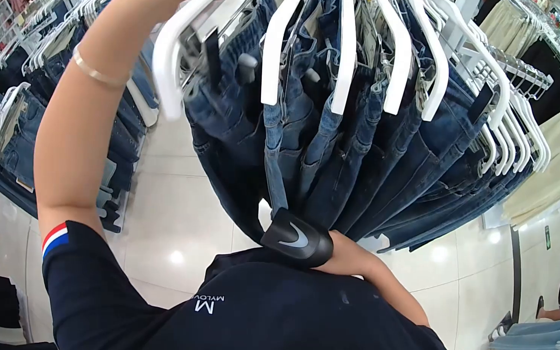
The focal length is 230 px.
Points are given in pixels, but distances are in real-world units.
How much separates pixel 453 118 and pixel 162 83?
33.1cm

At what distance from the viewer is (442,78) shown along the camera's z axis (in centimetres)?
16.6

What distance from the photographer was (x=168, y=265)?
121.5 centimetres

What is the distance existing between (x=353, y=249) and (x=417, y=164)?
183 millimetres

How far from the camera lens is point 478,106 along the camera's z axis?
19.3cm

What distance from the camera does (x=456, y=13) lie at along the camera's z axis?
18.6 cm

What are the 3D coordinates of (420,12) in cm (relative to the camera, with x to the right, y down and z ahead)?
(17.0, -19.3, 18.9)

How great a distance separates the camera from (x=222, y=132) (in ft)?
0.763

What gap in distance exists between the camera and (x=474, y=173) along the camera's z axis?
343 millimetres

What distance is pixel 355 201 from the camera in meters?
0.437

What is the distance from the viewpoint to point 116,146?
3.577 ft

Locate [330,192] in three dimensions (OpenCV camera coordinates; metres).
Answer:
(0.083, 0.029, 0.373)

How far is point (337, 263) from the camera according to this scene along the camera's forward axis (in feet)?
1.071

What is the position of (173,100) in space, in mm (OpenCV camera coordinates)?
(-73, -49, 140)
